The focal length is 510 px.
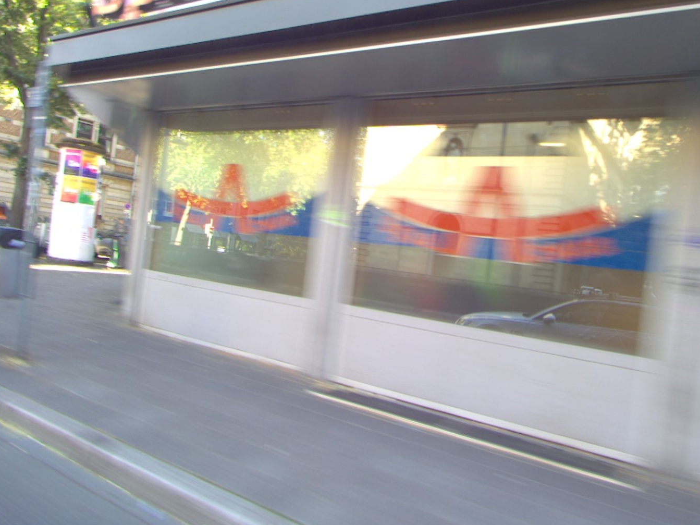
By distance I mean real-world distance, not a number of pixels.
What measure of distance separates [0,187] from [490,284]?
32771mm

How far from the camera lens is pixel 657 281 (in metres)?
3.98

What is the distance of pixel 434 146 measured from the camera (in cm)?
506

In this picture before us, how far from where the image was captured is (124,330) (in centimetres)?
710

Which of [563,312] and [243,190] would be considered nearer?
[563,312]

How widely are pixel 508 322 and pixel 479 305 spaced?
102 cm

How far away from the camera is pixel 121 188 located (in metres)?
33.9

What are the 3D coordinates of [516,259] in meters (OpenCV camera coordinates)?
(1.48, -0.02, 4.55)

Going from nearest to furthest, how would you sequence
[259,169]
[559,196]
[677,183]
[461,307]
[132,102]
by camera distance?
[677,183] < [559,196] < [461,307] < [259,169] < [132,102]

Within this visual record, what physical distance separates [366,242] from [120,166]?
32.6 m

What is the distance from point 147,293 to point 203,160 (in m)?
1.96

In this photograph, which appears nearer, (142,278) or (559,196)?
(559,196)

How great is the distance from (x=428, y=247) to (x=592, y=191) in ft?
5.06

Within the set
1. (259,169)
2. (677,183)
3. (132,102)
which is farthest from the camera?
(132,102)

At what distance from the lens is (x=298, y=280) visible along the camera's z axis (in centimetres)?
1037

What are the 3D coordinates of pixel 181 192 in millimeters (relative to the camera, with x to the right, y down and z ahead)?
(-2251, -899, 6969)

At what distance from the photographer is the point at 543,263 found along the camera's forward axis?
441cm

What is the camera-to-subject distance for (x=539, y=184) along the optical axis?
14.7ft

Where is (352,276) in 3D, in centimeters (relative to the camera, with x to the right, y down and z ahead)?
(2, 14, 552)

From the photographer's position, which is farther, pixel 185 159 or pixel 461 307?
pixel 185 159

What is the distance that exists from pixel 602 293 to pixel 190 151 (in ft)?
17.5

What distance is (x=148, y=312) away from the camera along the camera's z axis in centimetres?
712

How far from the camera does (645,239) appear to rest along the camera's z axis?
399 cm
